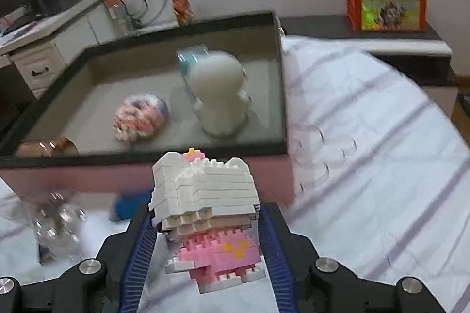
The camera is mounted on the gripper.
1. Would a gripper starting at the left edge of the image have less or more risk of hitting the patterned ball than one at the right edge?
[A] less
[B] more
[B]
2. If you swept your gaze across the photo from one side edge to the other, which edge, left or right, should you start from to reach the patterned ball as late as possible?
[A] right
[B] left
[A]
